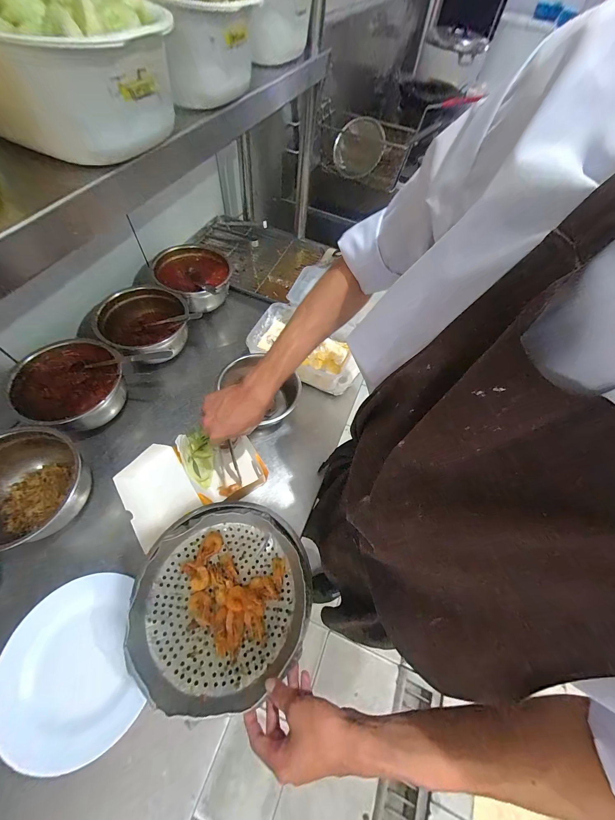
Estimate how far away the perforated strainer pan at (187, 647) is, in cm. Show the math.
Opposite edges: (218, 503), (218, 716)
Actual size: about 32.2 cm
Apparent size = 716 - 503 = 213 px
Focal length: about 290 px
Distance from the camera = focal length * actual size / apparent size = 290 * 32.2 / 213 = 43.8 cm
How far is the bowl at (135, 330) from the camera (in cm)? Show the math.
Opposite edges: (92, 318), (191, 318)
Actual size: about 23.2 cm
Apparent size = 191 - 92 = 99 px
Distance from the camera = focal length * actual size / apparent size = 290 * 23.2 / 99 = 68.0 cm
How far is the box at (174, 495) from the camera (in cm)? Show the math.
Opposite edges: (125, 510), (249, 439)
Actual size: about 27.1 cm
Apparent size = sqrt((249 - 125)^2 + (510 - 439)^2) = 143 px
Distance from the camera = focal length * actual size / apparent size = 290 * 27.1 / 143 = 55.0 cm
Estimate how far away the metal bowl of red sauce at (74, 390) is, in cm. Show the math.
Opposite edges: (7, 386), (126, 386)
Actual size: about 24.2 cm
Apparent size = 126 - 7 = 119 px
Distance from the camera = focal length * actual size / apparent size = 290 * 24.2 / 119 = 59.0 cm
